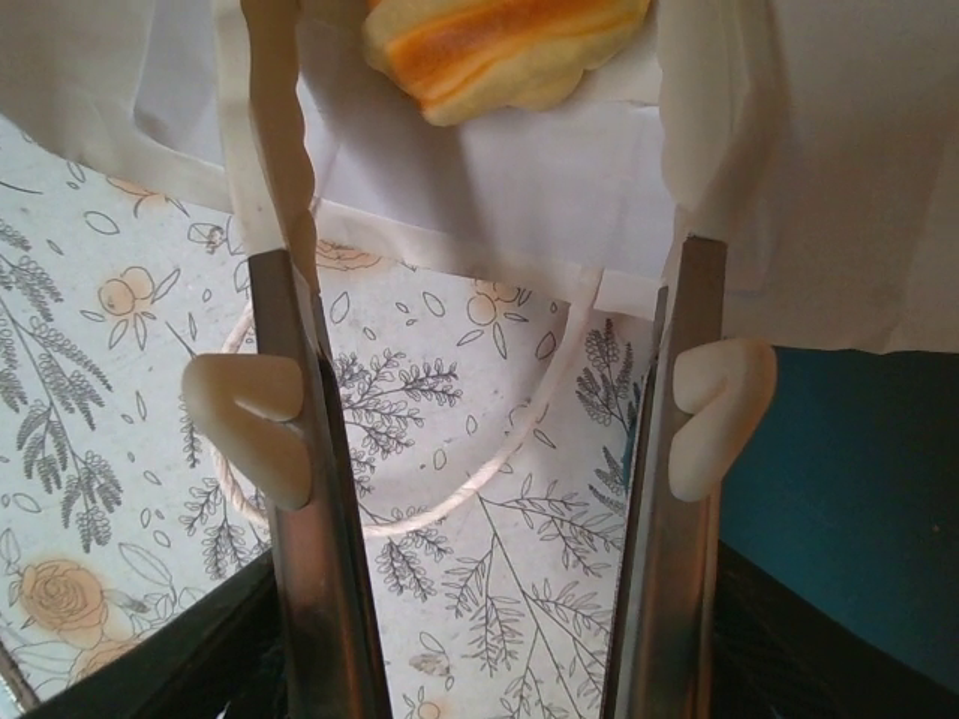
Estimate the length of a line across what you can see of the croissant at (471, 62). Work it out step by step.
Real size ≈ 5.4 cm
Edges: (369, 62), (603, 62)
Apparent size = 603 - 369 = 234 px
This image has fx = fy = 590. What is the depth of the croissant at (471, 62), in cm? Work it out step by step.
Depth = focal length * real size / apparent size = 590 * 5.4 / 234 = 13.6 cm
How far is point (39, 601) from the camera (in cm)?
19.0
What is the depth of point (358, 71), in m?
0.146
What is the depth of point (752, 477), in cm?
18.8
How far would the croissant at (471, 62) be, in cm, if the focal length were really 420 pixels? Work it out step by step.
Depth = focal length * real size / apparent size = 420 * 5.4 / 234 = 9.7 cm
